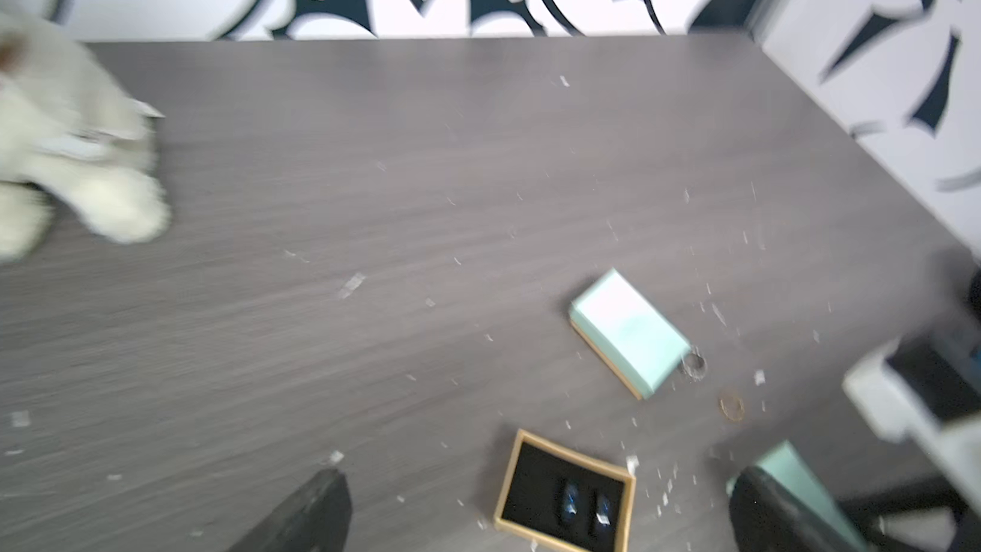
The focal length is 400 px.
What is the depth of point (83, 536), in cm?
20.9
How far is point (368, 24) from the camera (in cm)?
52.6
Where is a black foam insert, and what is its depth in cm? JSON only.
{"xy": [543, 474], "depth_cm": 24.8}
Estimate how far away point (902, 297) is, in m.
0.416
